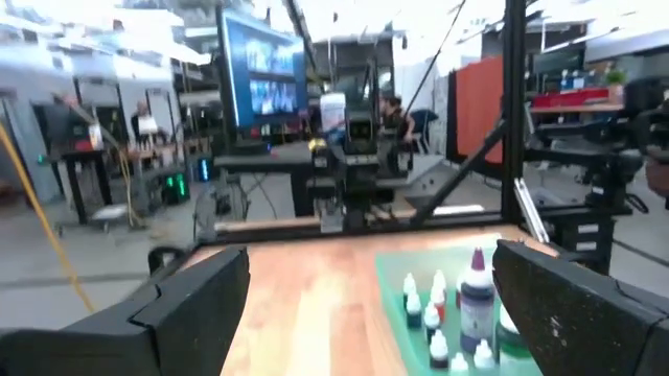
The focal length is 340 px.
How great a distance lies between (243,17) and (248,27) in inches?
1.75

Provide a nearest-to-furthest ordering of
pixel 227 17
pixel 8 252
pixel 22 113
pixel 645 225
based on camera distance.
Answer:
pixel 227 17 → pixel 645 225 → pixel 8 252 → pixel 22 113

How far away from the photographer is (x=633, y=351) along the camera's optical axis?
6.0 cm

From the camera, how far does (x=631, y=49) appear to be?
457.6 cm

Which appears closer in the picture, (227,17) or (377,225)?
(377,225)

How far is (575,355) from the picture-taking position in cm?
7.3

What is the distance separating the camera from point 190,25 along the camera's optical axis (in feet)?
17.340

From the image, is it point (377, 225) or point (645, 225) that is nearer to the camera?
point (377, 225)

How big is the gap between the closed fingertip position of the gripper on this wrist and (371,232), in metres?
0.680

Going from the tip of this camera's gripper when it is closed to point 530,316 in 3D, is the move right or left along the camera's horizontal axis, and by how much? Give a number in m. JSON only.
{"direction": "right", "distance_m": 0.040}

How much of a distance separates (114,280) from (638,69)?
6.627 metres

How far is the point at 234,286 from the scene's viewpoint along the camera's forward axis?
3.65 inches

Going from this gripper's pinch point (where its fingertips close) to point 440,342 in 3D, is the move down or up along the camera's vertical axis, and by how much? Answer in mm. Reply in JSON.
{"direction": "down", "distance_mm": 139}

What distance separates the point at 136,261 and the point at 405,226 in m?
2.943

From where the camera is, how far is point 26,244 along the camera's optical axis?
363.9cm

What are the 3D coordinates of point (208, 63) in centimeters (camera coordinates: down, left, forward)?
(-208.7, 209.5, 547.3)

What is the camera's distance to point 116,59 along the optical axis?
4977 millimetres

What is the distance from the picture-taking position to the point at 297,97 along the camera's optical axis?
1.710 m

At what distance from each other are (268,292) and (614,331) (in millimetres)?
542

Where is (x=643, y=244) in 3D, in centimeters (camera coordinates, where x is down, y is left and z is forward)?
(40.5, -231.6, 253.5)

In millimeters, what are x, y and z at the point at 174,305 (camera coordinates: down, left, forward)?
(22, 32, 66)

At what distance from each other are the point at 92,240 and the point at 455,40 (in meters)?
5.395

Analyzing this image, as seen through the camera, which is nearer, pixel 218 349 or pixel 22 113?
pixel 218 349

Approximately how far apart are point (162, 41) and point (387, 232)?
227.62 inches

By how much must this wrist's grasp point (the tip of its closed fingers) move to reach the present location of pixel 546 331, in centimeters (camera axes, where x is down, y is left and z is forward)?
(1.5, -4.1, -2.7)

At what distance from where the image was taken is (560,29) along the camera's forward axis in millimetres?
4871

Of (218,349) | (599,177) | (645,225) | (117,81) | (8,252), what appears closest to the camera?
(218,349)
